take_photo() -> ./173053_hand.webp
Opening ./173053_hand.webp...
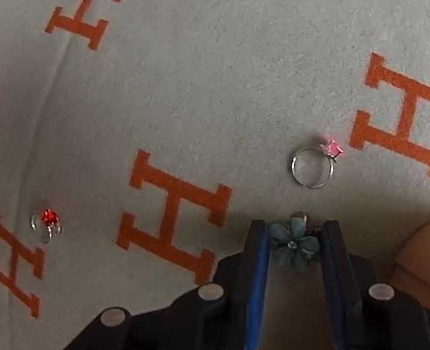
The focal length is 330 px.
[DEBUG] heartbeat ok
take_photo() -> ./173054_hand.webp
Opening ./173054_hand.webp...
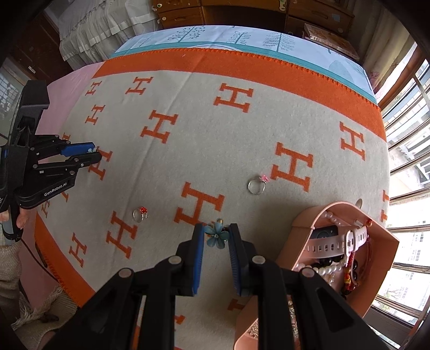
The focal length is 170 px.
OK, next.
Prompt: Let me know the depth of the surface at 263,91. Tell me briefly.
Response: It's 190mm away.

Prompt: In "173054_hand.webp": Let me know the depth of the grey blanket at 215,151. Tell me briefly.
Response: It's about 180mm away.

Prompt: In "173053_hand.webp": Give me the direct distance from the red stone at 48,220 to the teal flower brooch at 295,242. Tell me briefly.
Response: I'd say 118mm.

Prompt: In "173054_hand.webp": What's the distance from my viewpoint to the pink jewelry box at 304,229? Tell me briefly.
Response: 120mm, roughly.

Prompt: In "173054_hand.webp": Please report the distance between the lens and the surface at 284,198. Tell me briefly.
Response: The camera is 159mm from the surface at 284,198.

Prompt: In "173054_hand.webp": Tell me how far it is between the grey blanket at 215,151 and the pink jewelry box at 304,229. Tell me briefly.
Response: approx 121mm

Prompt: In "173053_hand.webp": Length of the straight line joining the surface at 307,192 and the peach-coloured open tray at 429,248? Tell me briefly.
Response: It's about 54mm.

